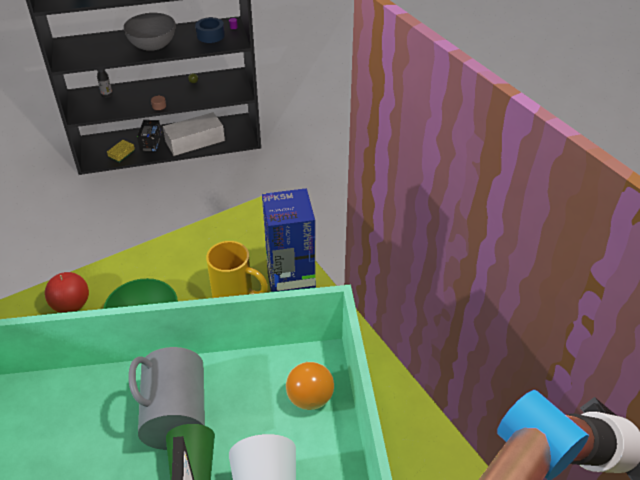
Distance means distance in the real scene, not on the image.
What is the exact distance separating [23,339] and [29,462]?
0.178 metres

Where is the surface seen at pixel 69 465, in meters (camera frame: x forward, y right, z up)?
(1.036, -0.354, -0.318)

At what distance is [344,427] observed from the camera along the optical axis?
107.8 cm

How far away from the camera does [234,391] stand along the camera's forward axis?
112.2cm

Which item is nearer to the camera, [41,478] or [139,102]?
[41,478]

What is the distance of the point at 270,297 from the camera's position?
1.102 m

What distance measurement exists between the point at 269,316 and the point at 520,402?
1.704 ft

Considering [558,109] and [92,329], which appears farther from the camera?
[558,109]

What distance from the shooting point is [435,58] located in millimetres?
1142

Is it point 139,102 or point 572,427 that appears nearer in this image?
point 572,427

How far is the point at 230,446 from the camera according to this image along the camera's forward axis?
3.466 feet

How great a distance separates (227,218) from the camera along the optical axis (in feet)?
4.587

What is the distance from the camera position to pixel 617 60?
352.2cm

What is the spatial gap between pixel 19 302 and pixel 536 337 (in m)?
0.867

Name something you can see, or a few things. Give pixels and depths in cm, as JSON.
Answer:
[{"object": "box", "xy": [289, 240], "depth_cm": 113.7}]

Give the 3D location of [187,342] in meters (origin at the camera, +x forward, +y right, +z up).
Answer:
(1.148, -0.207, -0.160)

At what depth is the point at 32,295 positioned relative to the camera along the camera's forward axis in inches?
49.68

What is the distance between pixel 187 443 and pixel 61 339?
27.0cm
